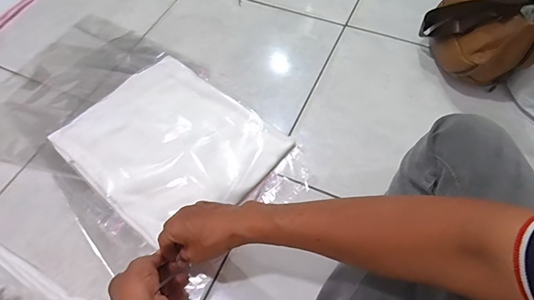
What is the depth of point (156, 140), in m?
0.61
